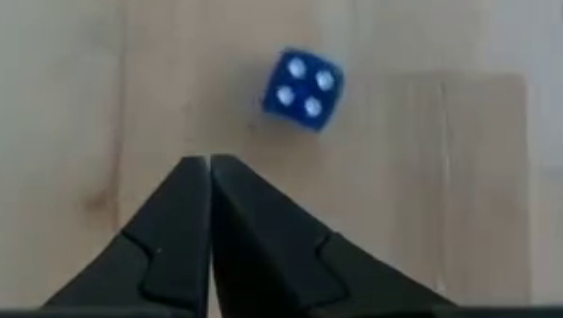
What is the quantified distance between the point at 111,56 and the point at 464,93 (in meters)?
0.08

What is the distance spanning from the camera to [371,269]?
0.238 ft

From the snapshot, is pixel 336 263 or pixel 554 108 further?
pixel 554 108

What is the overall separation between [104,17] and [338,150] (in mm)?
61

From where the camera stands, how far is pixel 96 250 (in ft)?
0.43

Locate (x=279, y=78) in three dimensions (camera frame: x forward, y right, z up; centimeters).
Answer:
(12.5, -0.1, 1.7)

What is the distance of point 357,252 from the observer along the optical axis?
0.249 ft

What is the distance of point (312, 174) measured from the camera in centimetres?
13.8

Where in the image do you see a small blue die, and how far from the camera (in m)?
(305, 89), 0.126 m

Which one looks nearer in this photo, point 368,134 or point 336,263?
point 336,263

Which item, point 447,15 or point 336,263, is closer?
point 336,263

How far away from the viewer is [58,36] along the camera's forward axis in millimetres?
131

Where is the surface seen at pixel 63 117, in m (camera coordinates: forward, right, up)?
(0.131, -0.049, 0.009)

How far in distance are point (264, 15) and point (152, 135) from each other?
0.122ft

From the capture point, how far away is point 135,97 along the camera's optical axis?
0.437 feet

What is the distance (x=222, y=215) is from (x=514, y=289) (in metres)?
0.08

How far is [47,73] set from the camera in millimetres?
131

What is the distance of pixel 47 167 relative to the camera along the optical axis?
13.1cm
